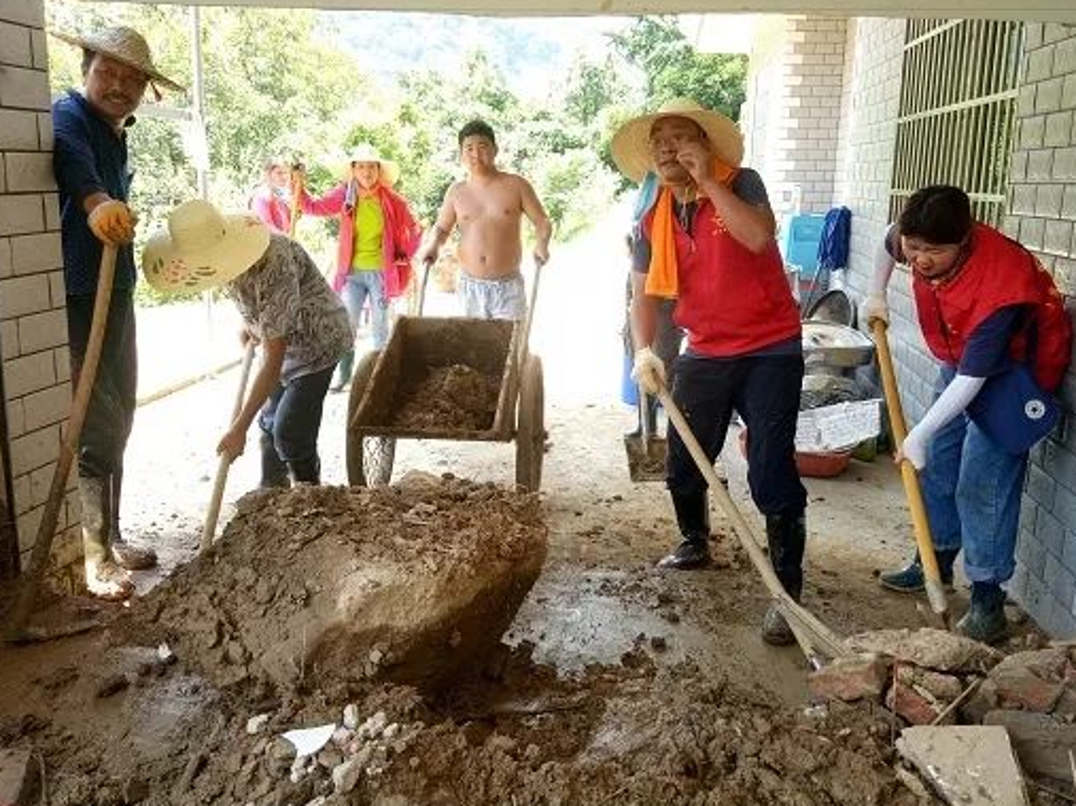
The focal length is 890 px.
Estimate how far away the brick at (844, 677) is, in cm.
241.2
